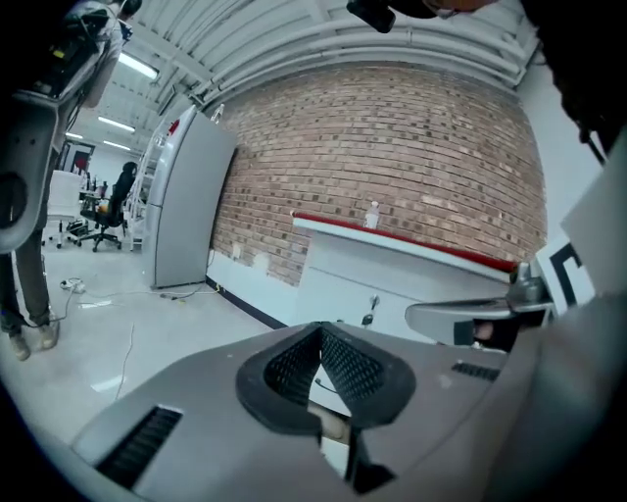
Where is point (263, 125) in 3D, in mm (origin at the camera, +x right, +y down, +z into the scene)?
(-500, -1196, 1121)

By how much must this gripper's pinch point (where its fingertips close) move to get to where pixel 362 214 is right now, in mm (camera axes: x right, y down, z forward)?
(265, -259, 705)

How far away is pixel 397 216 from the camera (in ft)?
2.438

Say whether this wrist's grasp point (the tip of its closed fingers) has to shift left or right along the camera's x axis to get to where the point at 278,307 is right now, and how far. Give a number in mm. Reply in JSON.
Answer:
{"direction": "left", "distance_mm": 263}

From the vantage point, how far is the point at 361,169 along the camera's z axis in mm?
812

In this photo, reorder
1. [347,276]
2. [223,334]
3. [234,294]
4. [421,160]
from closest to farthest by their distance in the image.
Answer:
[347,276] → [421,160] → [223,334] → [234,294]

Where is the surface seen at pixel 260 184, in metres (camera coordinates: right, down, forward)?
(-0.447, -0.528, 1.101)

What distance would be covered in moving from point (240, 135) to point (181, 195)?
2.942ft

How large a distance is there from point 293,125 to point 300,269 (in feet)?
3.758

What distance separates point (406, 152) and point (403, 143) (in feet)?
0.222

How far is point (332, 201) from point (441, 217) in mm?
633

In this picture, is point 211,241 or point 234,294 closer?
point 234,294

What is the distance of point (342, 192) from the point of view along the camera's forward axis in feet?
2.818

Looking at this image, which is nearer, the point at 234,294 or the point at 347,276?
the point at 347,276

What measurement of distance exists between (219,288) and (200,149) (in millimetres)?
1207

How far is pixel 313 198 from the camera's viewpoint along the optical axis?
3.047ft

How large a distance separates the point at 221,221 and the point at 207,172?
470 millimetres

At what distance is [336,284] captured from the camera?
29.3cm

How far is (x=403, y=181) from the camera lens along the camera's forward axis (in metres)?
0.726

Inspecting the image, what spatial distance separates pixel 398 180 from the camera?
2.416 feet

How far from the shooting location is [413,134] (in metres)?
0.681

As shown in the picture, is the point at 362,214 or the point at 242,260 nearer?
the point at 362,214

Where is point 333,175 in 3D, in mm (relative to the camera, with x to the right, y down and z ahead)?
(116, -478, 879)

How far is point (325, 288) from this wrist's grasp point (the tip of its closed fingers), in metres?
0.194

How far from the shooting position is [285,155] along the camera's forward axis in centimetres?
101.6

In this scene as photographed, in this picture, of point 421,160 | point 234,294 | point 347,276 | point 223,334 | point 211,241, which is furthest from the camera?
point 211,241

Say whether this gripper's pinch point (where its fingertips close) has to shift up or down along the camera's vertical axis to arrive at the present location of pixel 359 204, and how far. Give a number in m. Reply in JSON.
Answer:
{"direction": "up", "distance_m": 0.319}
